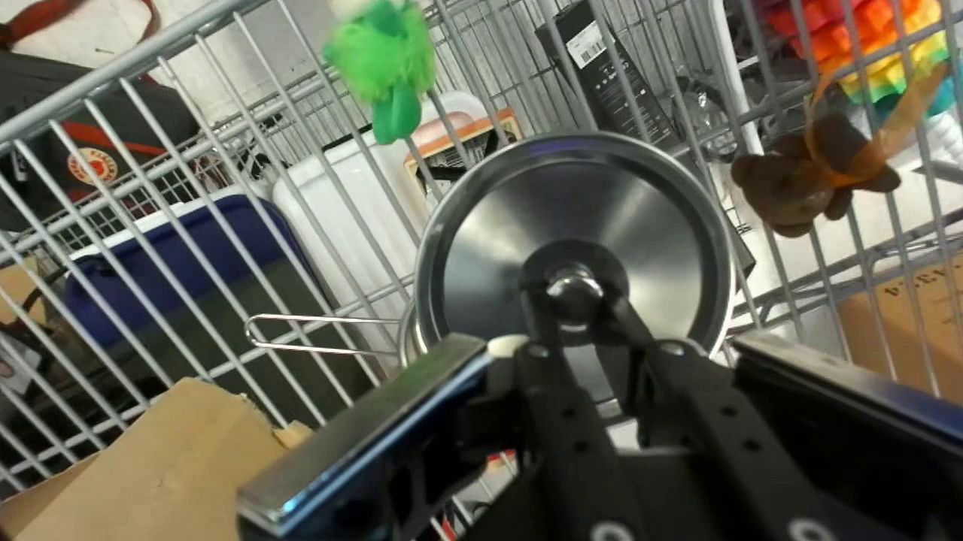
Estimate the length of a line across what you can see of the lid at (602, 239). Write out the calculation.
Real size ≈ 10.1 cm
Edge pixels: (423, 237), (726, 242)
Apparent size = √((726 − 423)² + (242 − 237)²) = 303 px
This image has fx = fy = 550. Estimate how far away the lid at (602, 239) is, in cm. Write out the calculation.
Distance = focal length × real size / apparent size = 550 × 10.1 / 303 = 18.3 cm
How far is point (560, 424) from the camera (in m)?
0.098
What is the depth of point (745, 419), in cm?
9.9
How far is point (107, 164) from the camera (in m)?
0.869
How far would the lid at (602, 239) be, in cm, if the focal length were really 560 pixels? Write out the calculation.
Distance = focal length × real size / apparent size = 560 × 10.1 / 303 = 18.7 cm
